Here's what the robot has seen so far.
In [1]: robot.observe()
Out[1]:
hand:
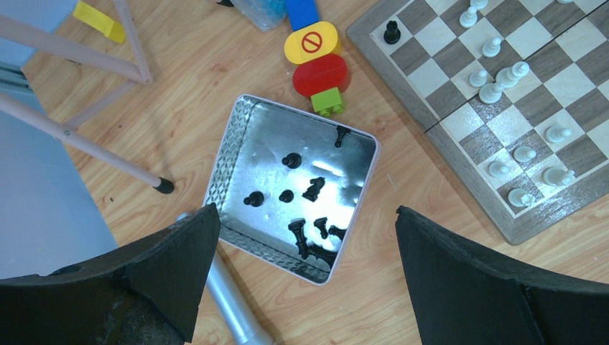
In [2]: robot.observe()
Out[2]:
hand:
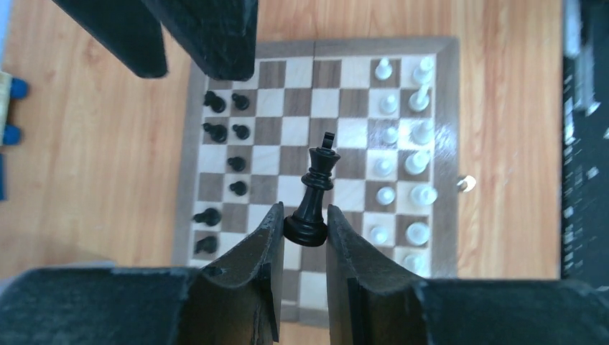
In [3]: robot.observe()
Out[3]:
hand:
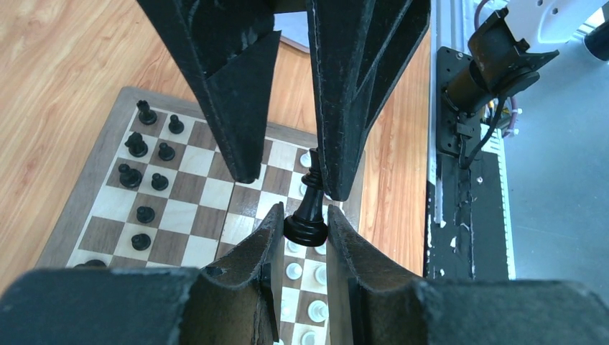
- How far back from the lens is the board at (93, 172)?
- Approx. 299 millimeters.
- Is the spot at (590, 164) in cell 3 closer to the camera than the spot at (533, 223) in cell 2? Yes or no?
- No.
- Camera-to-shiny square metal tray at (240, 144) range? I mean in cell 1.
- Approx. 403 millimeters.
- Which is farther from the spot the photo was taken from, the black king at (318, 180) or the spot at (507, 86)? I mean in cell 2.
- The spot at (507, 86).
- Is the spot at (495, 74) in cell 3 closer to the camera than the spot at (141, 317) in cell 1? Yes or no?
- No.
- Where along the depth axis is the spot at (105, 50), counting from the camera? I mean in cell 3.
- Approx. 372 millimeters.
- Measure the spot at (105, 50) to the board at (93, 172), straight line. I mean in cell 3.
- Approx. 170 millimeters.
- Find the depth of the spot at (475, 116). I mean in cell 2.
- Approx. 313 millimeters.
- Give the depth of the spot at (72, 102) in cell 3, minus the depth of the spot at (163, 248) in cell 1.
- 249 millimeters.
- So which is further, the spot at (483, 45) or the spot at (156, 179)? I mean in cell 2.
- The spot at (156, 179).
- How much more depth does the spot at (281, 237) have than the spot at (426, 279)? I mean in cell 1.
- Approx. 281 millimeters.
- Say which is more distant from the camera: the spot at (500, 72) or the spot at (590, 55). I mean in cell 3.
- The spot at (590, 55).
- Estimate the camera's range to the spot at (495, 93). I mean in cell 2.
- Approx. 312 millimeters.
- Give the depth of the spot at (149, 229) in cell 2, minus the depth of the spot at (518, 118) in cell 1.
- 68 millimeters.
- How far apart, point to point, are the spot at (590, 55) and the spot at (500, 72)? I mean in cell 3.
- Approx. 456 millimeters.
